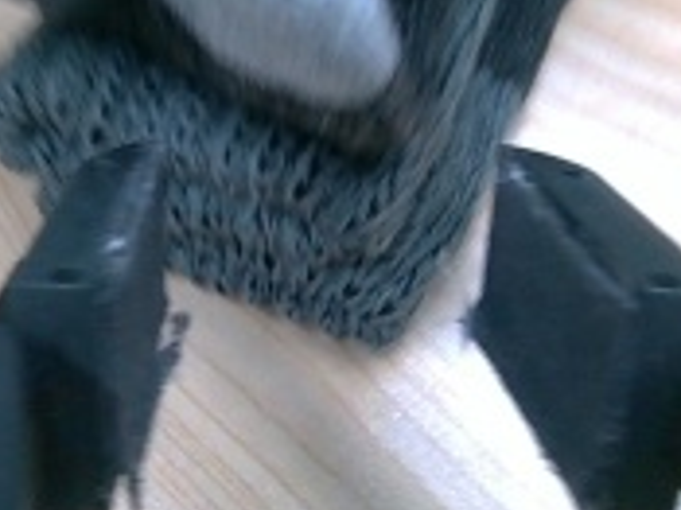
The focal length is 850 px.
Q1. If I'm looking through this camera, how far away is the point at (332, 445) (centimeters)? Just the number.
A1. 14.2

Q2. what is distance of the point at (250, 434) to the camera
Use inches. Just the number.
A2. 5.6

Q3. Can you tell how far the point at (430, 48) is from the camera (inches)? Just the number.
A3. 5.6

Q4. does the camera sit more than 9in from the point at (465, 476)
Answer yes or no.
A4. no

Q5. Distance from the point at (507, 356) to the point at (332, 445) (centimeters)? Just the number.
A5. 5.2

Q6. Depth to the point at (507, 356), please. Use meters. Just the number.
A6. 0.099

